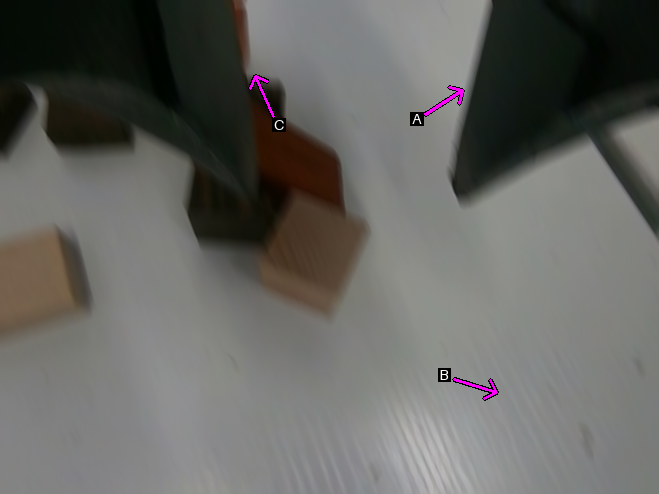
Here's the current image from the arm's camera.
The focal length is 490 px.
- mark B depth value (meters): 0.185
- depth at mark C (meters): 0.228
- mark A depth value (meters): 0.239
